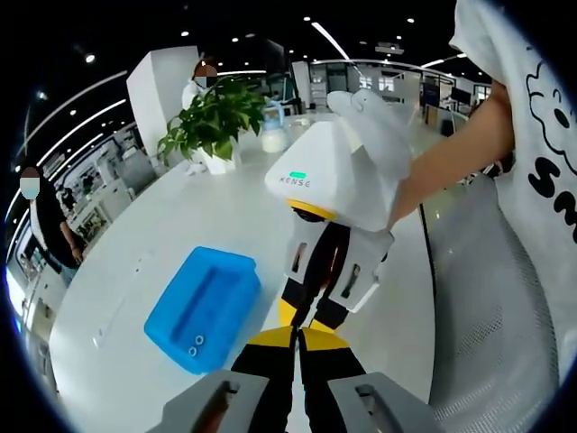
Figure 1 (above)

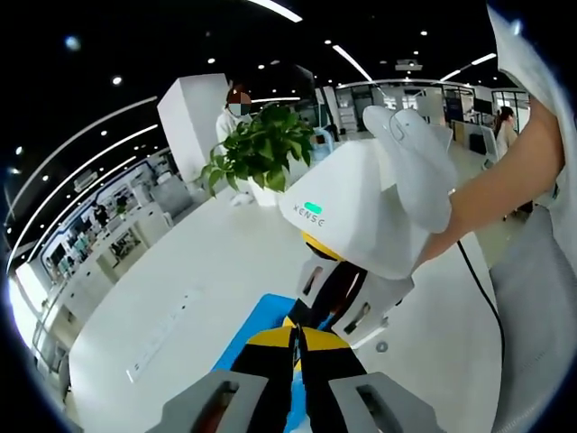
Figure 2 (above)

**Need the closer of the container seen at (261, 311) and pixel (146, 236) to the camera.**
container seen at (261, 311)

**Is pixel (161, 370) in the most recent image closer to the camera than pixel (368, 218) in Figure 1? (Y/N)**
N

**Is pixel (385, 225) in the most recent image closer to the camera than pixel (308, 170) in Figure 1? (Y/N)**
Y

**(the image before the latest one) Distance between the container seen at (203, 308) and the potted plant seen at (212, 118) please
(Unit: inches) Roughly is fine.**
20

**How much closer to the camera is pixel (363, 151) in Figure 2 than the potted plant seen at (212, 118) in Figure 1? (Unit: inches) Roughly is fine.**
14

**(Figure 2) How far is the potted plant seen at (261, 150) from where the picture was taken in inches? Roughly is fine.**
19

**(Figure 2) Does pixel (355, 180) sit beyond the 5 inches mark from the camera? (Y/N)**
N

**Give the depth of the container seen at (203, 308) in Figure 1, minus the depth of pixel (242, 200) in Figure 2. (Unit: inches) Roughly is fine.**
-20

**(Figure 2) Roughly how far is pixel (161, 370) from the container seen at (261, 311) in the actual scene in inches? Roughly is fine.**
10

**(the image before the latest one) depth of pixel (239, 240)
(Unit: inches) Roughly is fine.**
15

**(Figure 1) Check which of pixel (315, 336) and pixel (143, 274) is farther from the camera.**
pixel (143, 274)

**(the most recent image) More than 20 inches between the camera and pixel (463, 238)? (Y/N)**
N

